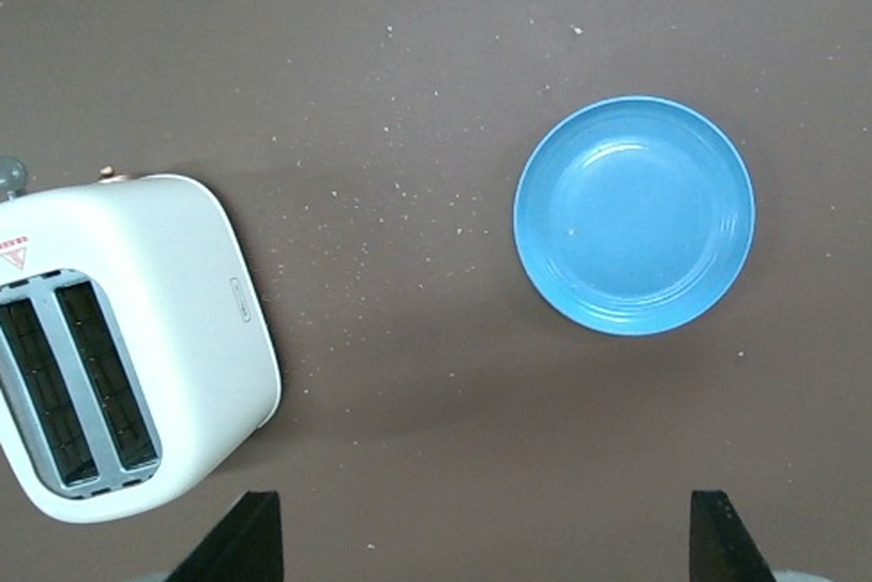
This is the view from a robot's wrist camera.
The blue plate at pixel [636, 190] — how much sideways and how much up or down to line up in inches? Roughly is fine. Answer in a sentence. Lining up the fingers on the blue plate at pixel [636, 190] means moving them 4 inches right and 3 inches up.
how far forward must the claw go to be level with the toaster at pixel [110, 326]
[inches] Roughly is fine. Answer in a sentence. In the pointing direction, the distance still to close between the jaws and the toaster at pixel [110, 326] is 11 inches.
Test item: indicate whether the toaster at pixel [110, 326] is located left or right of the gripper. Answer in a sentence. The side of the gripper that the toaster at pixel [110, 326] is on is the left.
